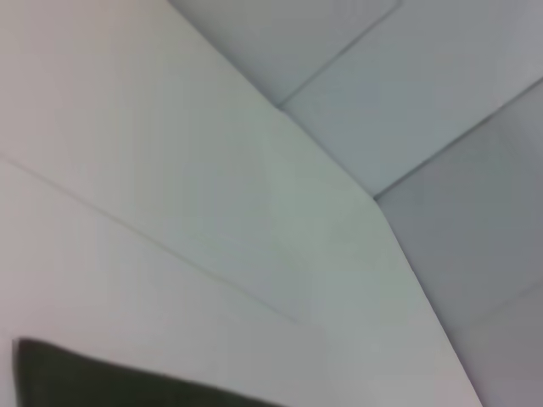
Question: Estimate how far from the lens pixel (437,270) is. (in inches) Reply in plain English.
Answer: In this image, the depth of pixel (437,270) is roughly 43.3 in.

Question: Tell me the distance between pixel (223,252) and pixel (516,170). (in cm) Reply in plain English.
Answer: The distance of pixel (223,252) from pixel (516,170) is about 82.4 cm.

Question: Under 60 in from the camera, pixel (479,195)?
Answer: yes

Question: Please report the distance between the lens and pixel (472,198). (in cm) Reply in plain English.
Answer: Pixel (472,198) is at a depth of 111.6 cm.

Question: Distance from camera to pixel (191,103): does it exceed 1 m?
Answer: no

